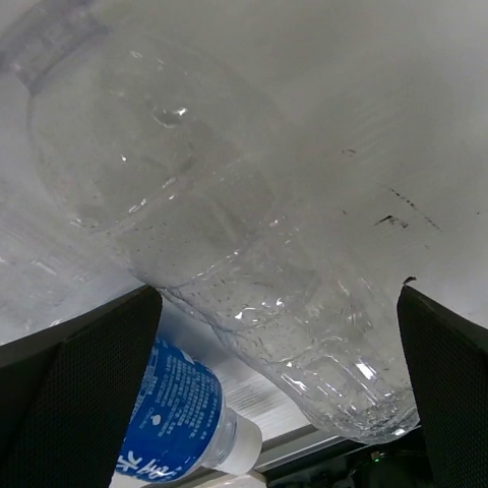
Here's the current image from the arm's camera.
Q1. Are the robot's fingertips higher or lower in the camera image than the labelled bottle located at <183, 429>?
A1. higher

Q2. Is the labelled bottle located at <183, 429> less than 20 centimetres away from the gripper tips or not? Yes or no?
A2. yes

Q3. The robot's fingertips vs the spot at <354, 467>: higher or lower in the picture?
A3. higher

